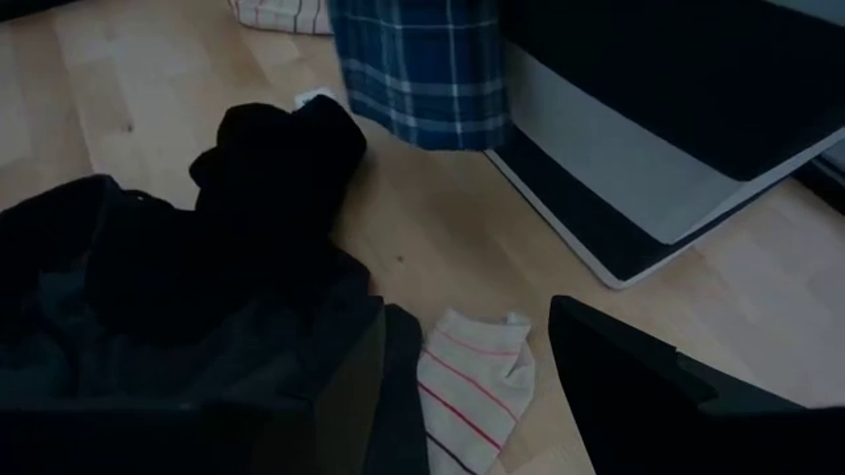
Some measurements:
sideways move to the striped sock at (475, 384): 0.8 inches to the right
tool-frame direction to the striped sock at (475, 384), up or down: down
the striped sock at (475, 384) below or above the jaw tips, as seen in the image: below
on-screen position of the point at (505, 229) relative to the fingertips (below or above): above
